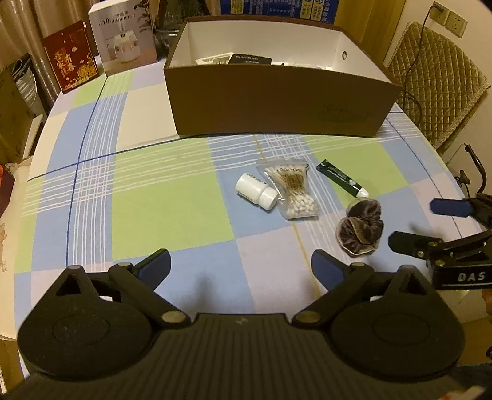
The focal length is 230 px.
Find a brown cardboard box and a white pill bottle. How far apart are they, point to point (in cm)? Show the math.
Brown cardboard box: at (349, 99), depth ≈ 27.8 cm
White pill bottle: at (250, 186), depth ≈ 25.9 cm
Gap in the image plane ≈ 19.0 cm
Depth gap = 27.8 - 25.9 = 1.9 cm
Distance = √(gap in the image plane² + depth gap²) = √(19.0² + 1.9²) = 19.1 cm
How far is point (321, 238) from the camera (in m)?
0.253
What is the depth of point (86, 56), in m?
0.357
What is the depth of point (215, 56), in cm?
40.9
